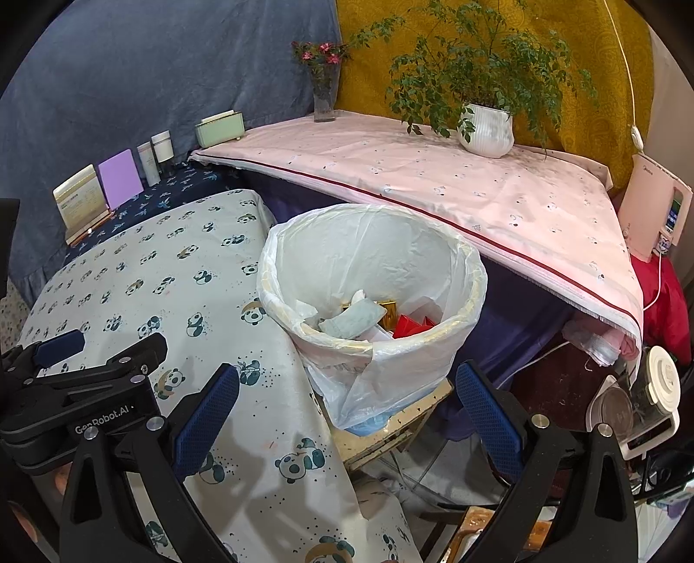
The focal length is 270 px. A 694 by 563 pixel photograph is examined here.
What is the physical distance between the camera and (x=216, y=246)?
1.161ft

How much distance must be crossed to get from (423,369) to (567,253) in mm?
239

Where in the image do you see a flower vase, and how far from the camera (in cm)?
[324,100], 95.0 cm

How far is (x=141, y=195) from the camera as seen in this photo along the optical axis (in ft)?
2.413

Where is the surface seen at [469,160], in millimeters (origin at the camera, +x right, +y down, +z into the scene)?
(275, -300, 519)

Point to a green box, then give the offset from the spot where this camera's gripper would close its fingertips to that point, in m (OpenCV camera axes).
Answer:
(219, 128), offset (-0.484, -0.645, 0.654)

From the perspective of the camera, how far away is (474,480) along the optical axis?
0.655m

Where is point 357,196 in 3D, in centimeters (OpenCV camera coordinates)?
(1.3, -14.9, 40.6)

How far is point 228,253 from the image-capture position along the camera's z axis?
33.6 centimetres

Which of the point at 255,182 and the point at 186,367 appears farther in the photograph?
the point at 255,182

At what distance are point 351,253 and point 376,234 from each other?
1.99 inches

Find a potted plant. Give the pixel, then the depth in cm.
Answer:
(486, 130), 50.0 cm

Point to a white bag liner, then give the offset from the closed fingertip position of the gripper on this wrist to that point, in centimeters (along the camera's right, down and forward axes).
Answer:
[373,260], offset (3.8, -8.5, 29.6)

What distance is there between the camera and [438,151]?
558 mm

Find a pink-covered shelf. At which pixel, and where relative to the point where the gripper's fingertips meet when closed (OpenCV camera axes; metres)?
[434,182], offset (0.137, -0.213, 0.268)

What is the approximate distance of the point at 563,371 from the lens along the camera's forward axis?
437 millimetres

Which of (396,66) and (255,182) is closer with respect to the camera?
(396,66)

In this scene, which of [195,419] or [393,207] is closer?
[195,419]

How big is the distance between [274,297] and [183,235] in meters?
0.270

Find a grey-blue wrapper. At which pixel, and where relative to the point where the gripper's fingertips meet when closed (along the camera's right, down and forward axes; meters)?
(354, 323), offset (0.006, 0.010, 0.258)

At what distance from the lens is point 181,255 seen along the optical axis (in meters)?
0.345

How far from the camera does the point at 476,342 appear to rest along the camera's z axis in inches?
23.50

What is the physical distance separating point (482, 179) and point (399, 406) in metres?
0.420
